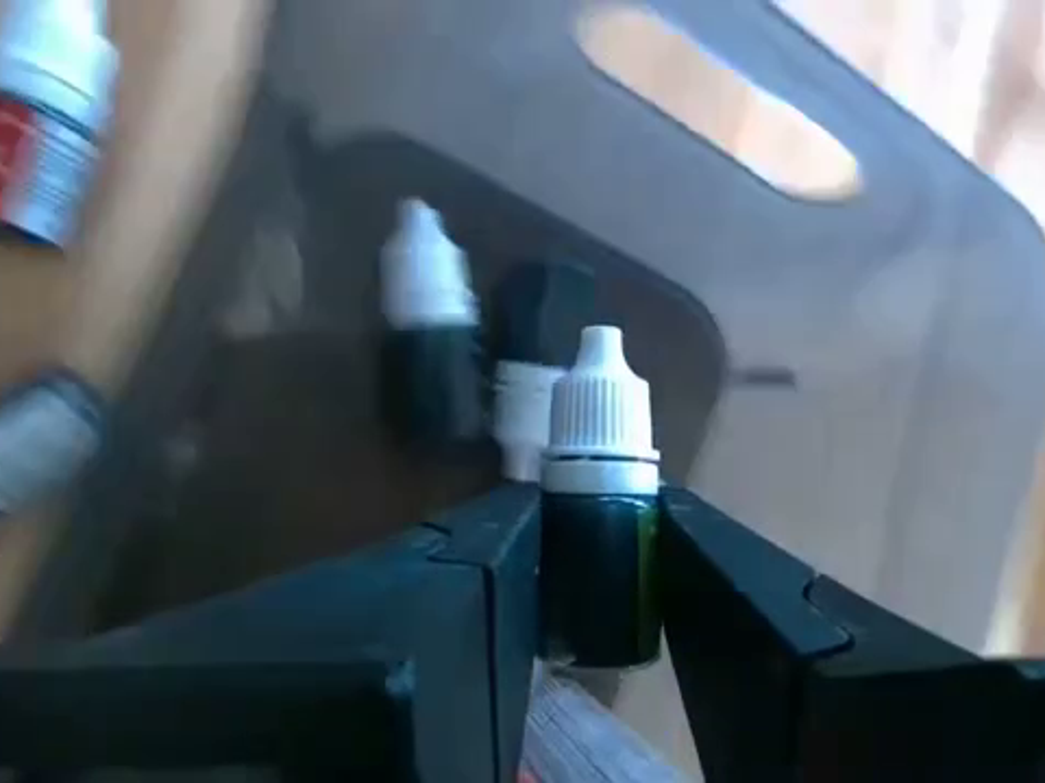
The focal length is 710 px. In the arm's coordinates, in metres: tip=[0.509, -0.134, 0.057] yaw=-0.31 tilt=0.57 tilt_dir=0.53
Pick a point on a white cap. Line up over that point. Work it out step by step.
White cap: pixel (601, 414)
Spot straight below the gripper: (489, 485)
Gap right in the image: about -0.007 m, ignoring height (the point only appears right of the landing spot because of the viewpoint)
Gap up in the image: about 0.015 m
Image right, in the arm's axes = (cos(yaw), sin(yaw)) = (cos(-0.31), sin(-0.31)) = (0.952, -0.305)
Image up, in the arm's axes = (-sin(yaw), cos(yaw)) = (0.305, 0.952)
Move = gap right * image right + gap up * image up = -0.007 * (0.952, -0.305) + 0.015 * (0.305, 0.952) = (-0.002, 0.016) m
New position = tip + move = (0.509, -0.134) + (-0.002, 0.016) = (0.507, -0.118) m
Distance to move = sqrt((-0.002)^2 + 0.016^2) = 0.016 m
Lined up before moving (within 0.02 m)? 0.016 < 0.02, so yes
